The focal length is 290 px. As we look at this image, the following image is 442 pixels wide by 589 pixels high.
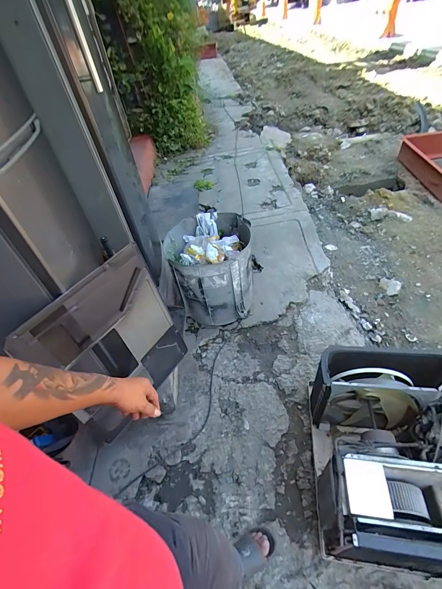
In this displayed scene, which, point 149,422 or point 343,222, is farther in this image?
point 343,222

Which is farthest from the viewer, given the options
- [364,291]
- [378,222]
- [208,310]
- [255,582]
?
[378,222]

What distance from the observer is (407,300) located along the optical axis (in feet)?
6.62

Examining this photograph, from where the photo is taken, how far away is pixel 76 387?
0.45m

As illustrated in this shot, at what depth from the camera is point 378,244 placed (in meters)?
2.40

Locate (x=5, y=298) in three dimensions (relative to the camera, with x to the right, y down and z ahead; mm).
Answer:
(-638, 12, 862)

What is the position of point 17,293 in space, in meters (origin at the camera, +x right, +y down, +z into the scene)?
(-0.603, -0.004, 0.862)

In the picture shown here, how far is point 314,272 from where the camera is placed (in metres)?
1.97

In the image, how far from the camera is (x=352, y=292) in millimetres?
2070

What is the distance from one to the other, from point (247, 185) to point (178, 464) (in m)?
2.28

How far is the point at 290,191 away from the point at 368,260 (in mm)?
846

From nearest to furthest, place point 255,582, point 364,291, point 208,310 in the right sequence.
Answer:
point 255,582 < point 208,310 < point 364,291

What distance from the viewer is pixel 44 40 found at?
104.9 cm

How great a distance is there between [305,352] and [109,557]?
148.9 cm

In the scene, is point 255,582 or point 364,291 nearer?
point 255,582

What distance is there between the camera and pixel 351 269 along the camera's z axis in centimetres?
221.4

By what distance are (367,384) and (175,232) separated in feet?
4.11

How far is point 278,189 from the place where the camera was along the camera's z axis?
100.46 inches

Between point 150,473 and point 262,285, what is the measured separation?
4.053ft

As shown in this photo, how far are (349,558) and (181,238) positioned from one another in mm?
1589

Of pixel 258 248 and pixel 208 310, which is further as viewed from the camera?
pixel 258 248

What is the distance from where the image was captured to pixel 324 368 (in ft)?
3.64

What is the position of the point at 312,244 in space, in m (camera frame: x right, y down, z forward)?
(0.657, -0.358, 2.087)
